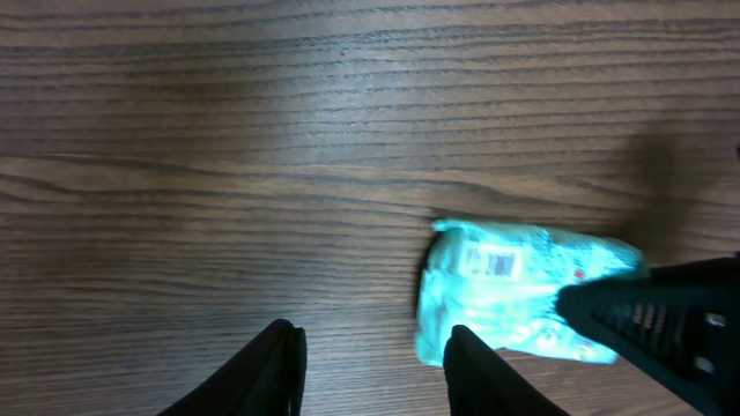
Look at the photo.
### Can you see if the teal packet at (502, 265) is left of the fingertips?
No

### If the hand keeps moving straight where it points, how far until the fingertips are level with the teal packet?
8.6cm

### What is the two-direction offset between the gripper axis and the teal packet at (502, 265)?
Right 6.6cm and down 3.6cm

